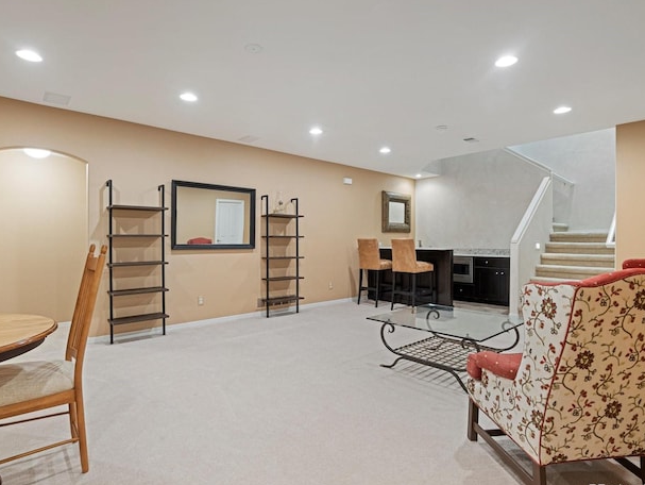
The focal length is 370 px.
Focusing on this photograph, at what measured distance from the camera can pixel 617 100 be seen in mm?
3625

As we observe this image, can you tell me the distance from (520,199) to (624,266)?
4842mm

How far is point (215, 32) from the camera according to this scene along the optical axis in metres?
2.45

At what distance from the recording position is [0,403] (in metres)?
1.58

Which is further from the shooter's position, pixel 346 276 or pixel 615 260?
pixel 346 276

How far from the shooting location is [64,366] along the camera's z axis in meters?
1.92

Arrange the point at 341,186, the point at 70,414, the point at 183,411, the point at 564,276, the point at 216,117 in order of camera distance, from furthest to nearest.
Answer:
the point at 341,186 > the point at 564,276 > the point at 216,117 > the point at 183,411 > the point at 70,414

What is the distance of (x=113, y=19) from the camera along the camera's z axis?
90.5 inches

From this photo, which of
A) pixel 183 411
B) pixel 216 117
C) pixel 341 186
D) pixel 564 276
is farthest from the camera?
pixel 341 186

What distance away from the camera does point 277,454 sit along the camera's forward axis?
1.96m

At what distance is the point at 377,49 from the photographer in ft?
8.80

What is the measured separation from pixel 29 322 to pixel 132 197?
273 cm

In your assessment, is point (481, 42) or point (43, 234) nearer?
point (481, 42)

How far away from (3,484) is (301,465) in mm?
1394

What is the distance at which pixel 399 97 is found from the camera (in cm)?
359

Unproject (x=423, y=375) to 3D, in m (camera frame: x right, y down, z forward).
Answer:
(0.85, 1.12, 3.13)

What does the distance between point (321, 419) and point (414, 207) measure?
21.7 ft

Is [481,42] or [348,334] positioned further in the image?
[348,334]

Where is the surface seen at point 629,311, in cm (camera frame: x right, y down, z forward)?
(112, 25, 137)

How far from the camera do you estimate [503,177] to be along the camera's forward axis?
23.6 ft

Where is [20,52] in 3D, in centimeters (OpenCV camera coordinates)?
(-221, -139, 268)

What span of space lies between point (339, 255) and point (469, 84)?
12.8 ft

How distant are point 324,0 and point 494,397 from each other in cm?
233
